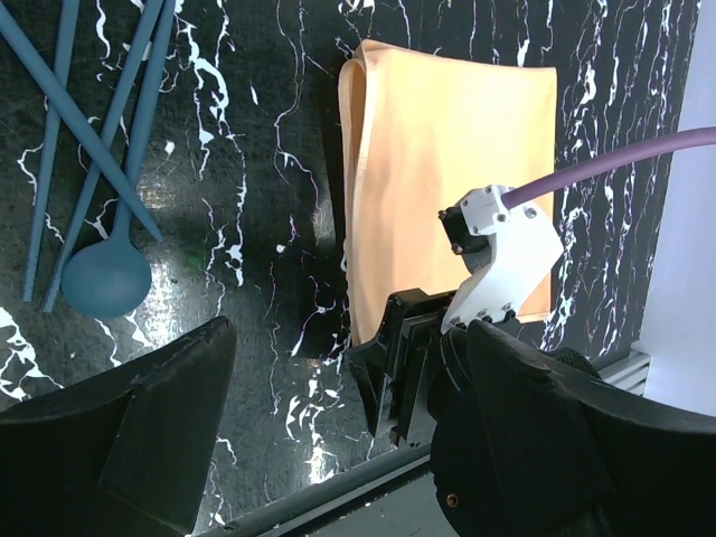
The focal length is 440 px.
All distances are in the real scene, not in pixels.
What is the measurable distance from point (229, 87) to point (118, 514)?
232 mm

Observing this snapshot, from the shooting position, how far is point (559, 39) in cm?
42.3

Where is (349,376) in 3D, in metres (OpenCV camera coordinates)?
(-0.008, 0.083, 0.349)

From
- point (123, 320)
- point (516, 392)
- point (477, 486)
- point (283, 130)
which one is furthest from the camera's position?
point (283, 130)

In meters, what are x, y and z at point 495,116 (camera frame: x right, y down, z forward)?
(0.120, -0.138, 0.384)

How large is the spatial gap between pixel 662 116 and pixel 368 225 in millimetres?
514

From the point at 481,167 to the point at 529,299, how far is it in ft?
0.541

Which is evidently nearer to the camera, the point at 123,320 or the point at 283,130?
the point at 123,320

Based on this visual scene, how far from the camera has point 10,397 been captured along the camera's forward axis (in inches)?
8.60

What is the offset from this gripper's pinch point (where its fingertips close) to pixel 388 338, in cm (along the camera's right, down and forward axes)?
(1.8, 1.8, 10.0)

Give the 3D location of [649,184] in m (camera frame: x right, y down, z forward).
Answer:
(0.405, -0.124, 0.604)

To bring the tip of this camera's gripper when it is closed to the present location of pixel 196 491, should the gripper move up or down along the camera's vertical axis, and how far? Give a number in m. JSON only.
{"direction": "down", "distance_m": 0.038}

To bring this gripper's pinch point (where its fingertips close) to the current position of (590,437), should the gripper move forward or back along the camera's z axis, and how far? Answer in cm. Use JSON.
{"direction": "back", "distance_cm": 7.8}

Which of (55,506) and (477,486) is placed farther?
(477,486)

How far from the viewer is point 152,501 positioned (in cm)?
8.9

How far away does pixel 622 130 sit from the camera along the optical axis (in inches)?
20.85

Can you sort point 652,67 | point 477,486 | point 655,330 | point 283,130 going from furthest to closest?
point 655,330, point 652,67, point 283,130, point 477,486

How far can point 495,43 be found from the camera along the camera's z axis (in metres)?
0.370

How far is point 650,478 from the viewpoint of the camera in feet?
0.189

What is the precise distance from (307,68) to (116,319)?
7.45 inches

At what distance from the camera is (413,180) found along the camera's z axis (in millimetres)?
345

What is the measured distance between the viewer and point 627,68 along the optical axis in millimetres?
507

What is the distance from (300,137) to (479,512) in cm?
23.4

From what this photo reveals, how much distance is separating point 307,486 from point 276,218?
215mm

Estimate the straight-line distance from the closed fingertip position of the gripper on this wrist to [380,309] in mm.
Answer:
205

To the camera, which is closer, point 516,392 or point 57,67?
point 516,392

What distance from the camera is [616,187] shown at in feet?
1.807
